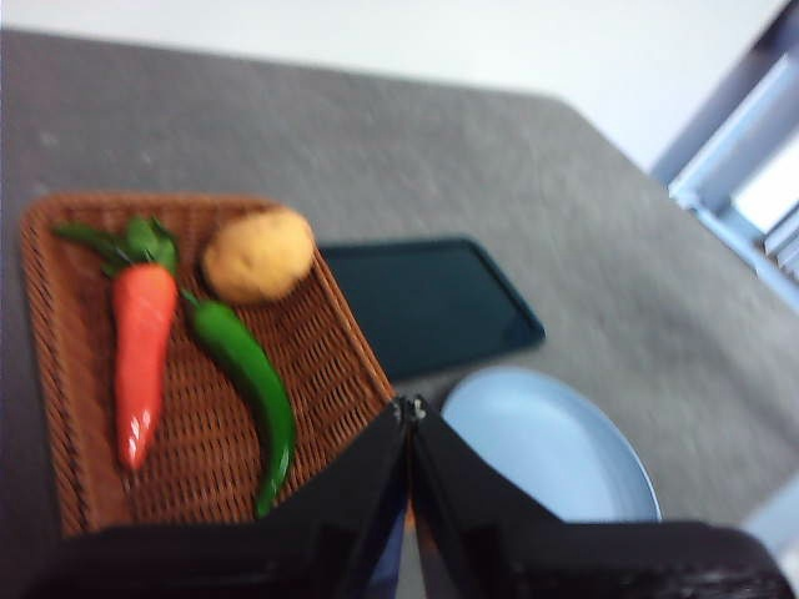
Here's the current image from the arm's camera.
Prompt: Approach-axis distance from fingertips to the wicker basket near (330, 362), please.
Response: 27.3 centimeters

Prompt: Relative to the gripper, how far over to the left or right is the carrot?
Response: Left 17.0 centimeters

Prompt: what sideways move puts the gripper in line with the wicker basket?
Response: Left 6.0 centimeters

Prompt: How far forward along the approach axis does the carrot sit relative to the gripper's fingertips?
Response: 22.0 centimeters

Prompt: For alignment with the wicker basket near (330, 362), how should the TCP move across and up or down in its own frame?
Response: Left 6.0 centimeters and down 12.0 centimeters

